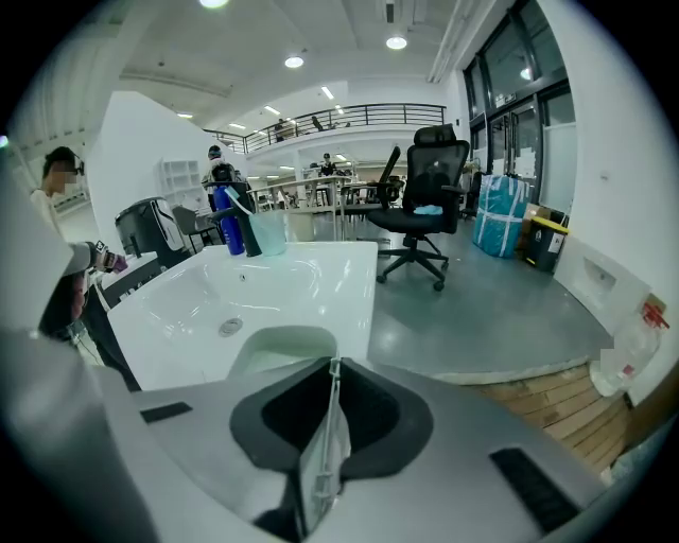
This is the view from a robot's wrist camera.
Between the spot at pixel (483,322) and the spot at pixel (394,235), the greater distance from the camera belongs to the spot at pixel (394,235).
Judging by eye, the spot at pixel (349,288) is 21 centimeters from the camera.
Measured from the camera, the spot at pixel (302,147) sits behind the spot at pixel (435,325) by 350 centimeters.
Between the spot at pixel (394,296) and the spot at pixel (468,329), the nearer to the camera turns out to be the spot at pixel (468,329).
